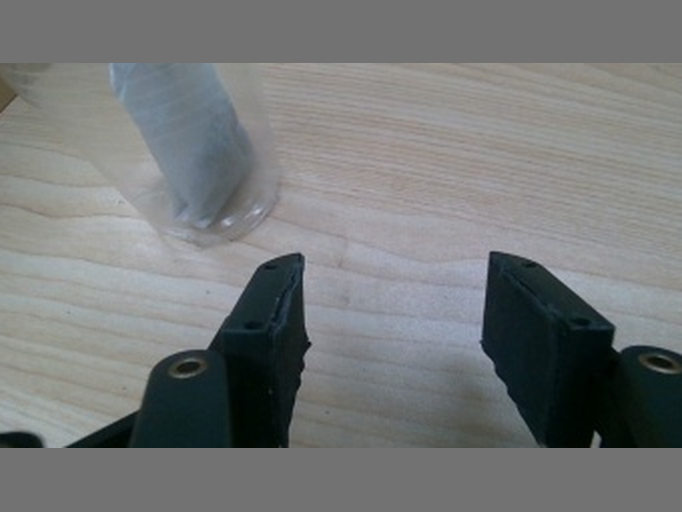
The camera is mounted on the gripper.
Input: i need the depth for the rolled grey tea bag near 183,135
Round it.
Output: about 5 inches
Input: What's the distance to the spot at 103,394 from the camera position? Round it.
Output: about 5 inches
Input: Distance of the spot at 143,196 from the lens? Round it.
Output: about 6 inches
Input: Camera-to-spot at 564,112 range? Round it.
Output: about 6 inches
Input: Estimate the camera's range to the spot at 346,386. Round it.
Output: about 5 inches
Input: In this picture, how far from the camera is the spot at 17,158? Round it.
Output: about 7 inches
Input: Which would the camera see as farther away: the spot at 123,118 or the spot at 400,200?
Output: the spot at 400,200
